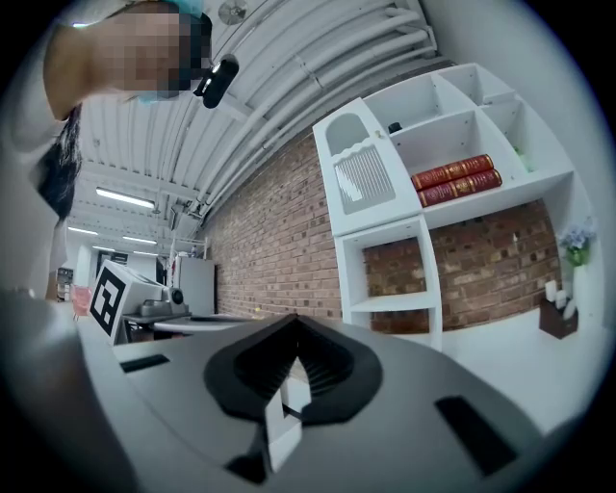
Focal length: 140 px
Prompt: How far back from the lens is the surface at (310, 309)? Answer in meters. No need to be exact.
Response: 0.91

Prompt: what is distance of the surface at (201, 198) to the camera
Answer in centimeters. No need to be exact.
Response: 207

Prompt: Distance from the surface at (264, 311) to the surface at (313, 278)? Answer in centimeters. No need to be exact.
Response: 62

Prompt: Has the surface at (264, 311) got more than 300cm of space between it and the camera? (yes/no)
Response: No

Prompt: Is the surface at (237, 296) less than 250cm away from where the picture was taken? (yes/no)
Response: Yes

